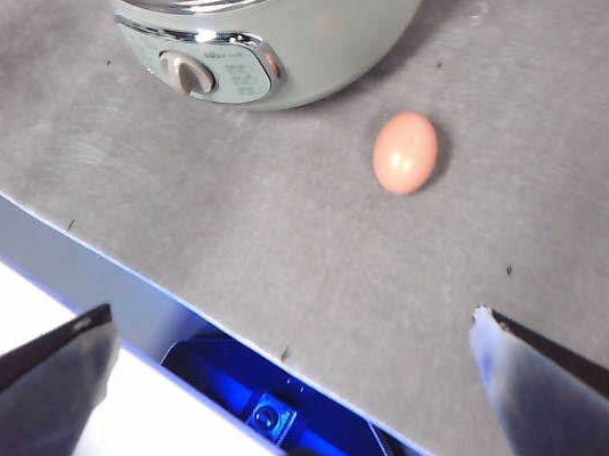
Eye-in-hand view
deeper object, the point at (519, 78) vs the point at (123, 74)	The point at (123, 74)
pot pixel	(310, 26)
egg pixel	(404, 153)
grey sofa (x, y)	Grey sofa not visible
